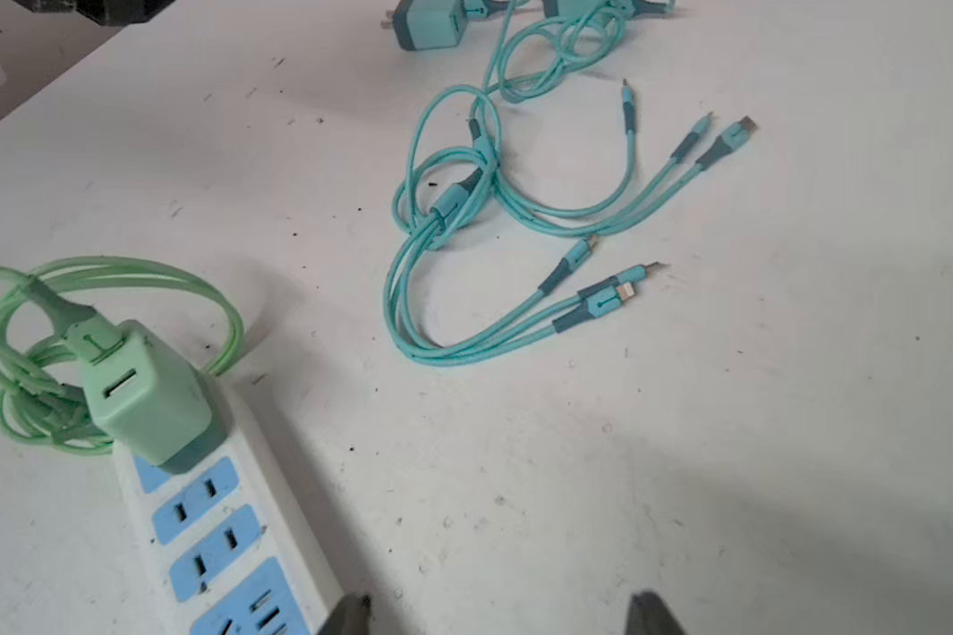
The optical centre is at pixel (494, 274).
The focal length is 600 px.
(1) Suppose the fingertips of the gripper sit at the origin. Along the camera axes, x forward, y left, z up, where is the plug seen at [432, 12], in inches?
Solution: [12.9, 1.8, 8.8]
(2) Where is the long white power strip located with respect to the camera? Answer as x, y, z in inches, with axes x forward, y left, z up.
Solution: [8.2, 3.5, -3.8]
